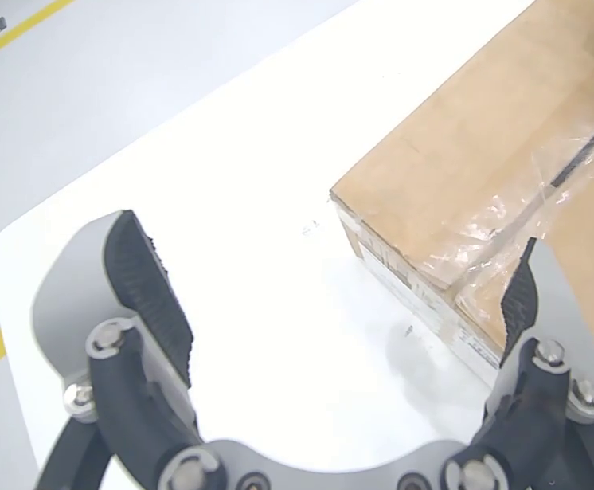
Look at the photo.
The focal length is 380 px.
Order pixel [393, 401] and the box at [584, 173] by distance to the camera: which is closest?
the box at [584, 173]
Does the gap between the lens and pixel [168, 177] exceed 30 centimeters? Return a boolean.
true
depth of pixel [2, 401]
119.2 centimeters
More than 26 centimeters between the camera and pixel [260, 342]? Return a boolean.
true
